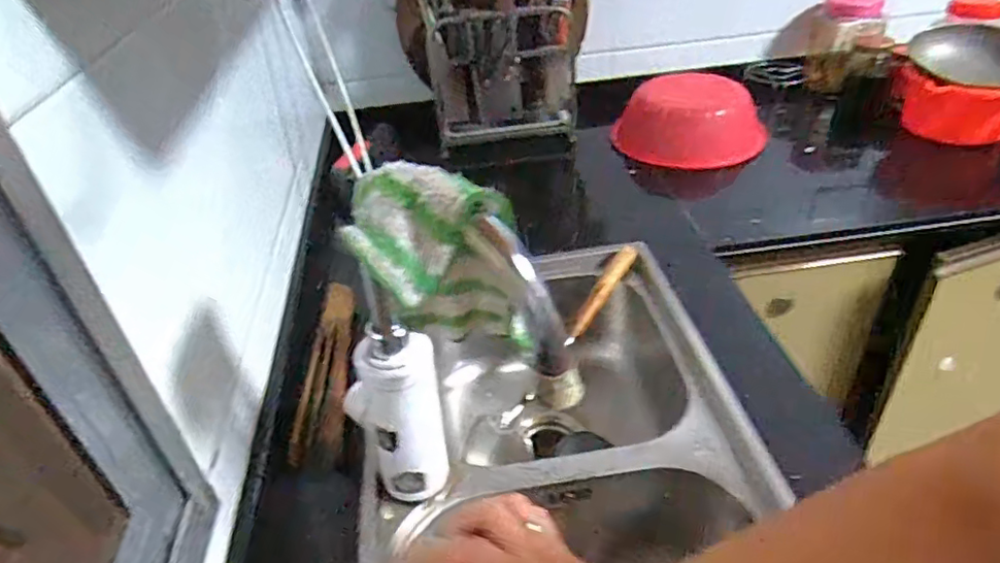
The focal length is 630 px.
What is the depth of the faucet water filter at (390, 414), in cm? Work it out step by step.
Opposite edges: (393, 326), (417, 502)
Real span ≈ 16.4 cm
Span in pixels = √((417 − 393)² + (502 − 326)²) = 178 px
Distance = focal length × real span ÷ span in pixels = 630 × 16.4 ÷ 178 = 58.0 cm
